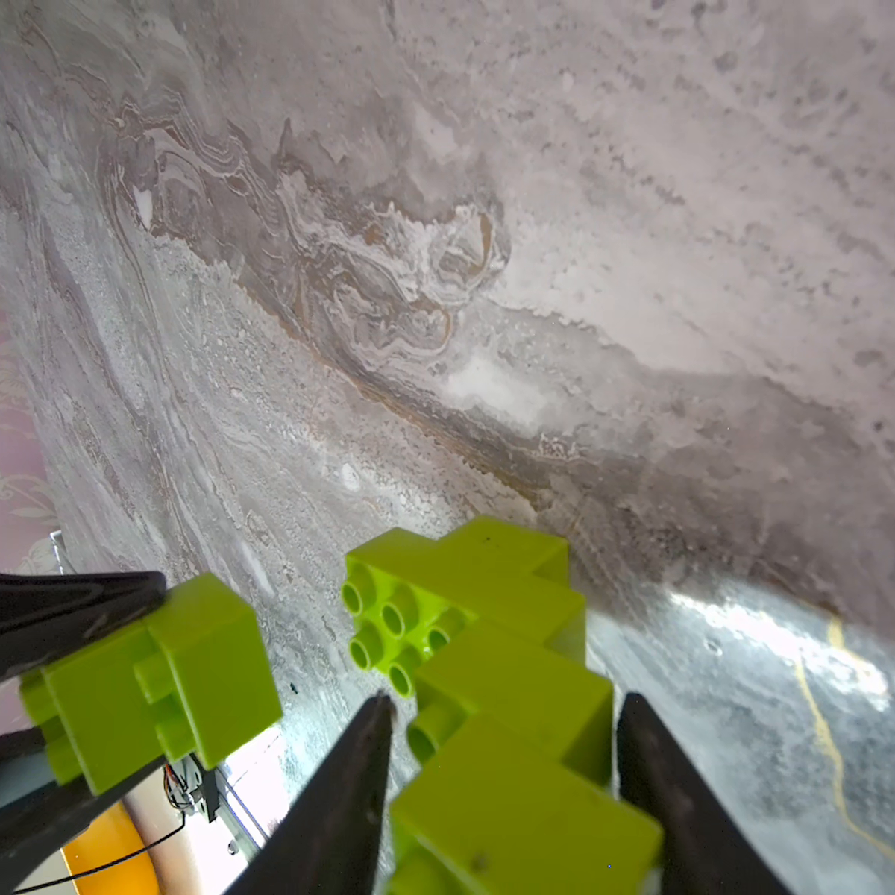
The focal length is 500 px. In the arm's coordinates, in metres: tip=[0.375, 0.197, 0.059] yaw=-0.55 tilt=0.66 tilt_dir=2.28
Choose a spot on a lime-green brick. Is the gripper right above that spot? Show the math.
Lime-green brick: pixel (170, 688)
Going straight down, the gripper lands at: (611, 600)
Gap right in the picture ≈ -0.073 m
Gap up in the picture ≈ -0.009 m
Picture right, in the arm's axes = (cos(yaw), sin(yaw)) = (cos(-0.55), sin(-0.55)) = (0.853, -0.523)
Picture up, in the arm's axes = (-sin(yaw), cos(yaw)) = (0.523, 0.853)
Move = gap right × picture right + gap up × picture up = -0.073 × (0.853, -0.523) + (-0.009) × (0.523, 0.853) = (-0.067, 0.031) m
Target = tip + move = (0.375, 0.197) + (-0.067, 0.031) = (0.308, 0.228) m
Length of the move = √((-0.067)² + 0.031²) = 0.074 m
Lined up (within 0.02 m)? 0.074 ≥ 0.02, so no
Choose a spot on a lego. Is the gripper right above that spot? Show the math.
Lego: pixel (493, 676)
Going straight down, the gripper lands at: (611, 600)
Gap right in the picture ≈ -0.002 m
Gap up in the picture ≈ 0.009 m (measured in the arm's xy plane; from this camera angle, the point appears below the landing spot)
Picture right, in the arm's axes = (cos(yaw), sin(yaw)) = (cos(-0.55), sin(-0.55)) = (0.853, -0.523)
Picture up, in the arm's axes = (-sin(yaw), cos(yaw)) = (0.523, 0.853)
Move = gap right × picture right + gap up × picture up = -0.002 × (0.853, -0.523) + 0.009 × (0.523, 0.853) = (0.003, 0.009) m
Target = tip + move = (0.375, 0.197) + (0.003, 0.009) = (0.378, 0.206) m
Length of the move = √(0.003² + 0.009²) = 0.009 m
Lined up (within 0.02 m)? 0.009 < 0.02, so yes
